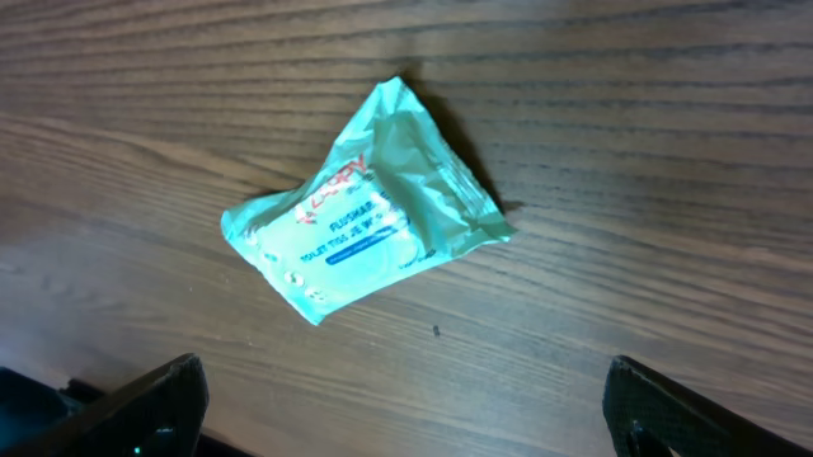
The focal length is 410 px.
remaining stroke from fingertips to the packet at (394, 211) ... 72 millimeters
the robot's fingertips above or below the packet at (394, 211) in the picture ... below
